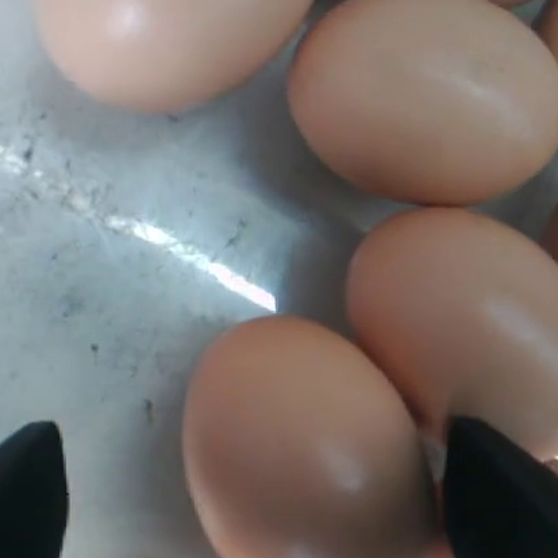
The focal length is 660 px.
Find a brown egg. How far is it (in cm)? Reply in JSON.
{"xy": [308, 473], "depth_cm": 10.5}
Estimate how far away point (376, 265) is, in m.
0.125
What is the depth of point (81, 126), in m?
0.138
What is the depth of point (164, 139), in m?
0.143
